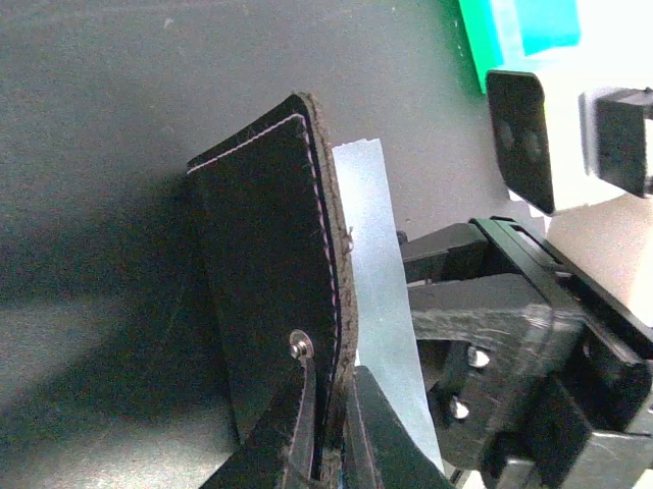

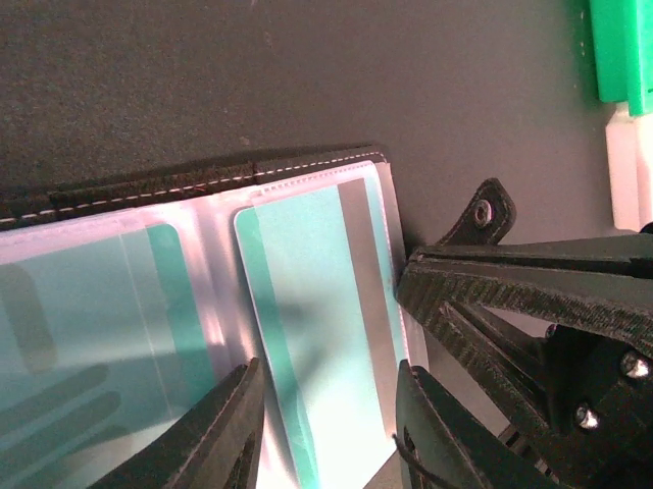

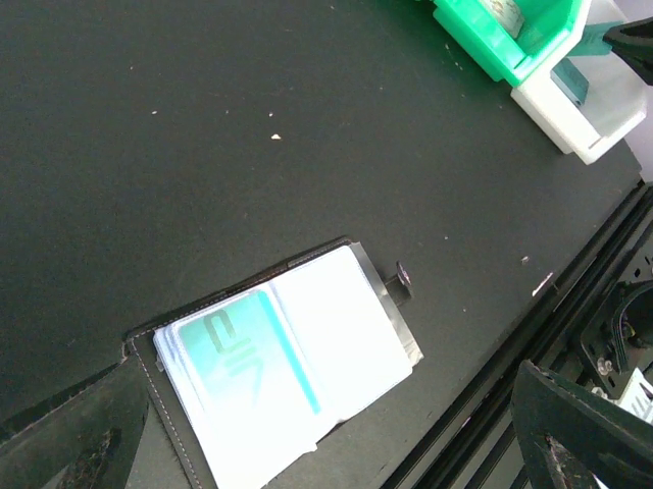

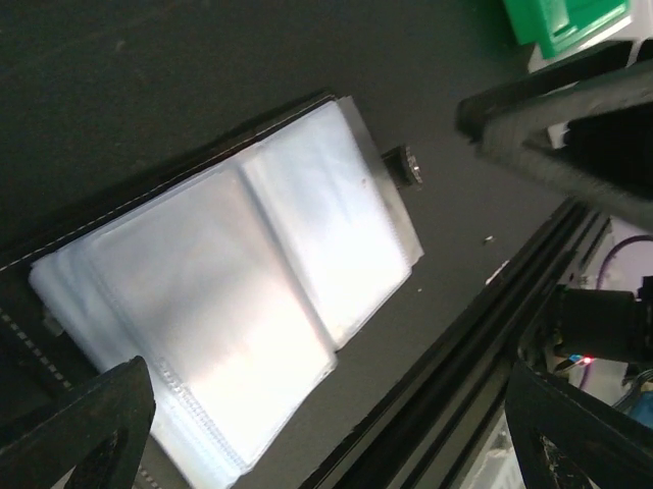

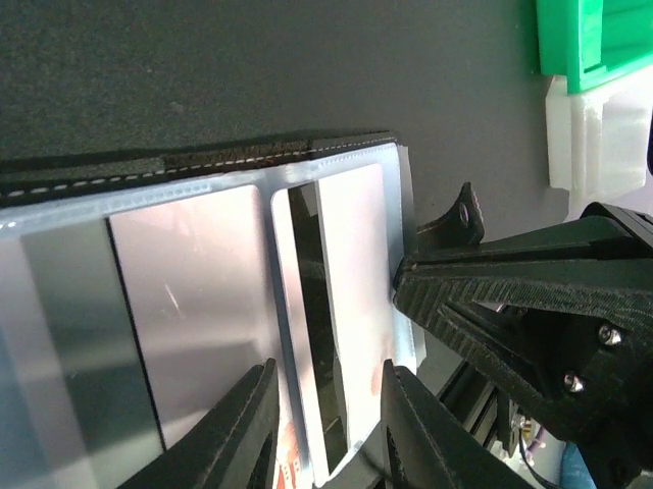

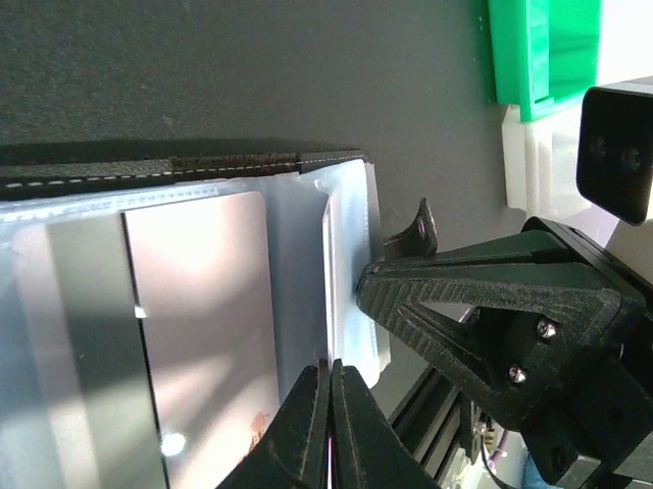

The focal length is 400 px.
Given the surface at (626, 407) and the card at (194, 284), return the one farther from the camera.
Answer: the surface at (626, 407)
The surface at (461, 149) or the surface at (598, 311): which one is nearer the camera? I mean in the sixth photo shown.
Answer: the surface at (598, 311)
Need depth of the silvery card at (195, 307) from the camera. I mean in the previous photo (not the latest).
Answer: 7.8 cm
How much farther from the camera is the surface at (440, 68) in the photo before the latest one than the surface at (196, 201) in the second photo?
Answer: 9.2 cm
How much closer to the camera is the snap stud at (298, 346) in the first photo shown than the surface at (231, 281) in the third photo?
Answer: 14.7 cm
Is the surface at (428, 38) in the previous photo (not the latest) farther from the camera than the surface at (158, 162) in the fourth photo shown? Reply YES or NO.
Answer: YES
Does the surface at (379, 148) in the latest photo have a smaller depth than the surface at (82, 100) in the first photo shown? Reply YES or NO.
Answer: NO
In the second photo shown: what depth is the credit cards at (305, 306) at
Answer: 11.1 cm
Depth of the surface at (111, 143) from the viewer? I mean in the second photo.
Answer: 8.0 cm
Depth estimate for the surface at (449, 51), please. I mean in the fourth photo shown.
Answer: 27.0 cm
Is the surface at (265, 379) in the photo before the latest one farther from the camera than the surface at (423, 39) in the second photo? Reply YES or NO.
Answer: NO
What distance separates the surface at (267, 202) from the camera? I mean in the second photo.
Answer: 10.2 cm
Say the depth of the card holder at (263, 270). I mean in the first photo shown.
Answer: 10.3 cm
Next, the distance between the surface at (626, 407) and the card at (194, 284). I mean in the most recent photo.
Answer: 13.2 cm
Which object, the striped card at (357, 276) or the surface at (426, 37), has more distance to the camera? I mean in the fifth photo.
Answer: the surface at (426, 37)
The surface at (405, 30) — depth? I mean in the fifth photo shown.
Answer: 15.5 cm
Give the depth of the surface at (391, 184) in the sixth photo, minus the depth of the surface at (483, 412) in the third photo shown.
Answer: -11.2 cm
